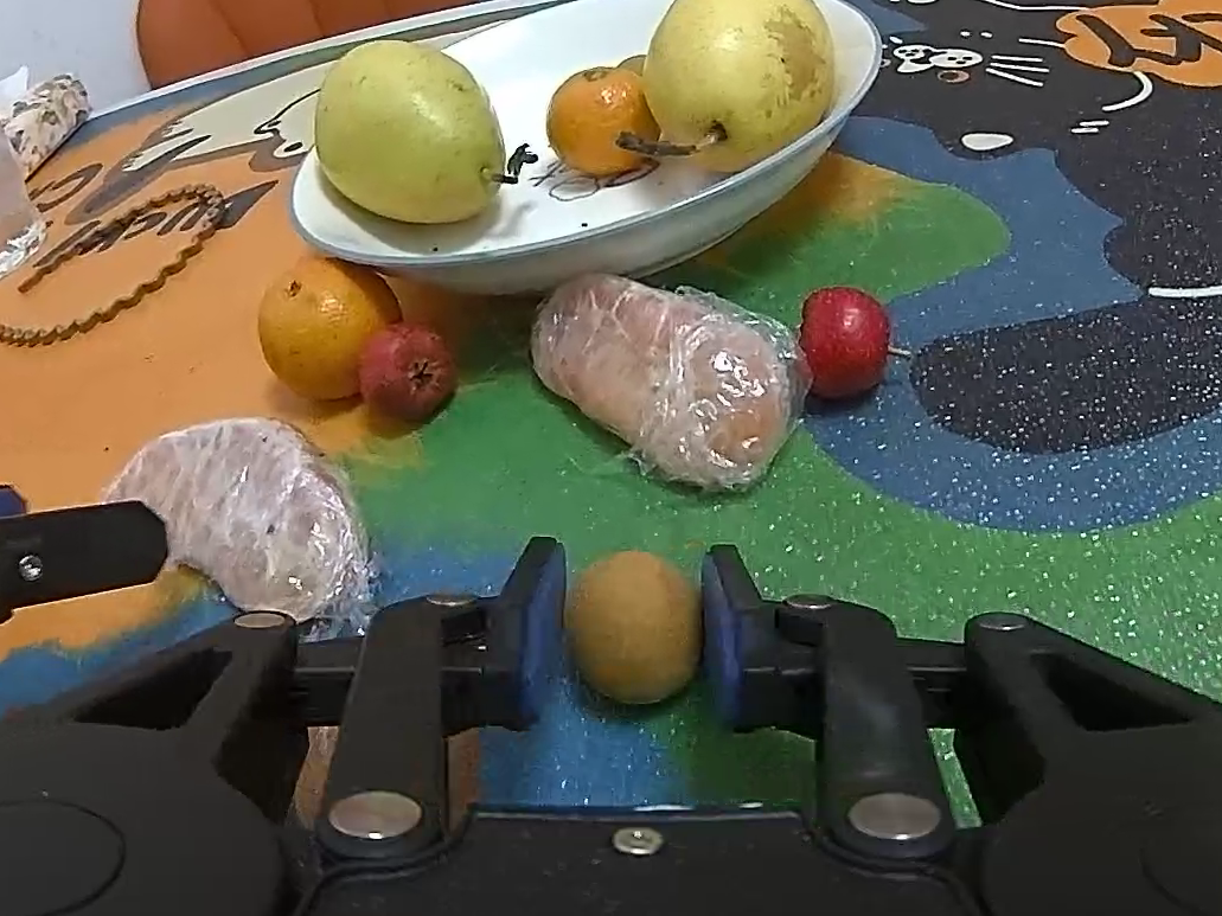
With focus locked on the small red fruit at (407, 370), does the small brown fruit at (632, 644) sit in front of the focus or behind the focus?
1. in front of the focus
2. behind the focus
1
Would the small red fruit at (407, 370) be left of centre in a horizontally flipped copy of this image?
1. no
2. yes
1
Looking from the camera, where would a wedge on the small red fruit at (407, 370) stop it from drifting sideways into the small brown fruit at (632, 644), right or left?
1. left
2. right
2
